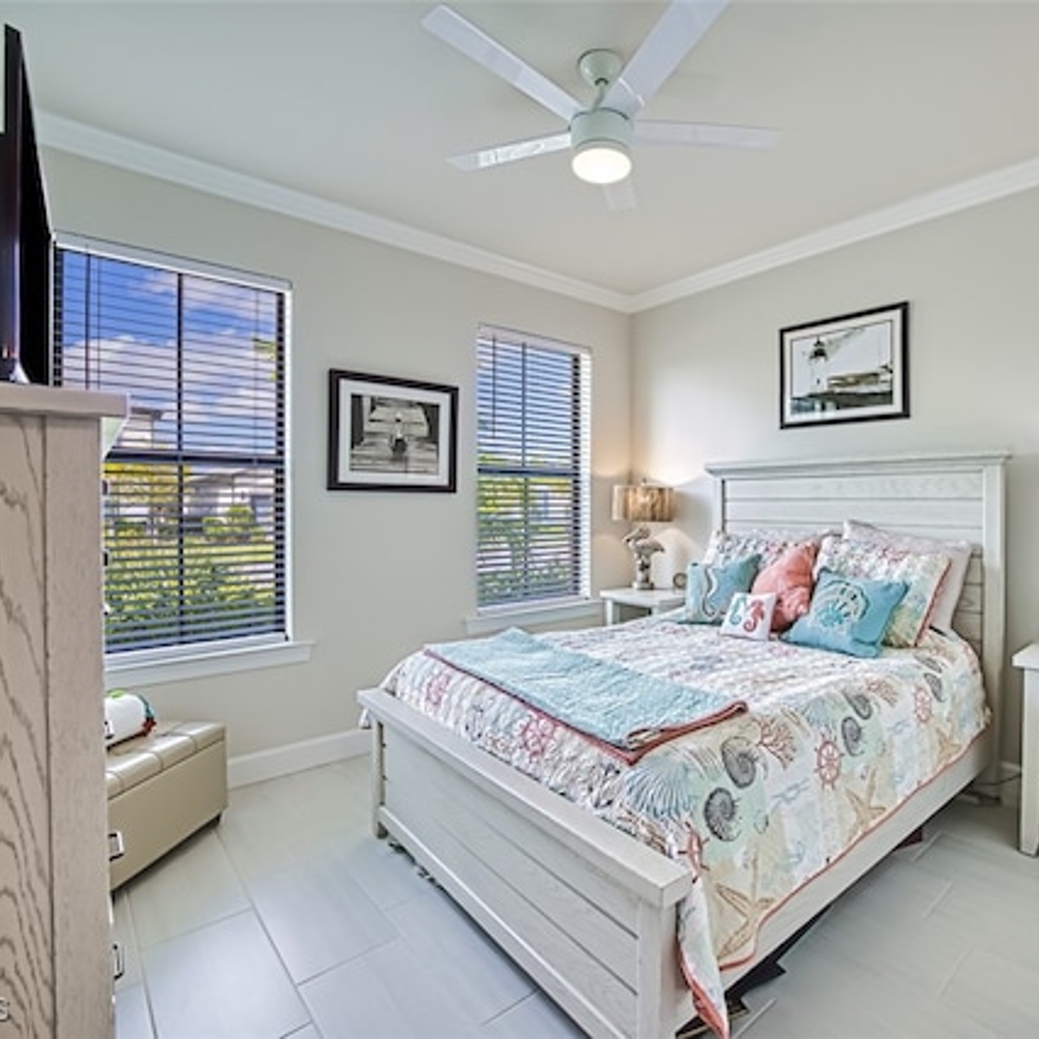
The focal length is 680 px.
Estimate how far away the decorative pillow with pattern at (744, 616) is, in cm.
299.2
